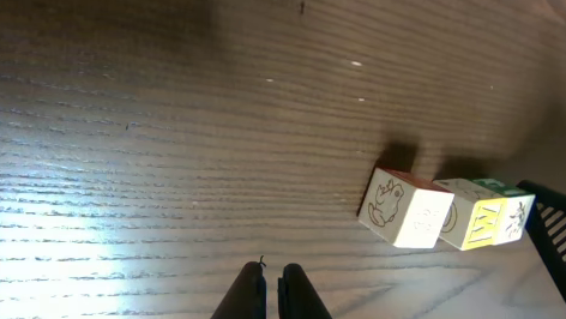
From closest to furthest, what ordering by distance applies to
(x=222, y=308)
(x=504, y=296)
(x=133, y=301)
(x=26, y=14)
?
(x=222, y=308) → (x=26, y=14) → (x=133, y=301) → (x=504, y=296)

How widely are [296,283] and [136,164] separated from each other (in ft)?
0.284

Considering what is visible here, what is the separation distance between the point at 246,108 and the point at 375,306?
16.1cm

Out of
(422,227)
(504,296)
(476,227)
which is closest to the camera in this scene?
(422,227)

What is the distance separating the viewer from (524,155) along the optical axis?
0.905 ft

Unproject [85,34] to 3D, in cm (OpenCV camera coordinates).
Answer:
(-6.2, -4.0, 11.9)

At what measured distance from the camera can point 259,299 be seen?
7.7 cm

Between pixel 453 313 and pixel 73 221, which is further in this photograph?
pixel 453 313

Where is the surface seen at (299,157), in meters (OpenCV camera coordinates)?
(0.007, -0.001, 0.178)

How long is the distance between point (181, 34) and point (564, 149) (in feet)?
1.000

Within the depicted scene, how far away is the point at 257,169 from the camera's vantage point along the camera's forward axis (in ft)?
0.554

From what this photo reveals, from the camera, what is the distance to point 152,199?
0.149m

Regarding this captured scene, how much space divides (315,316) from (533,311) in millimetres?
405

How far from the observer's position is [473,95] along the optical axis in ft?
0.740

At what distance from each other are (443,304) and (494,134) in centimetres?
12.7

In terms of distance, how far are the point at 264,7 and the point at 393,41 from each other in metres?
0.070

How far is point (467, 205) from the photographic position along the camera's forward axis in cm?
21.1

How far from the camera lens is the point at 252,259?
0.184 metres

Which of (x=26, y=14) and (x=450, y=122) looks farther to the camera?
(x=450, y=122)

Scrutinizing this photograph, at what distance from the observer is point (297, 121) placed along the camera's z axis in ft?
0.560

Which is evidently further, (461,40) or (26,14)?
(461,40)

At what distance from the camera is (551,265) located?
232 mm

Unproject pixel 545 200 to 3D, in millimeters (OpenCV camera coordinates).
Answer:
(158, 25, 239)
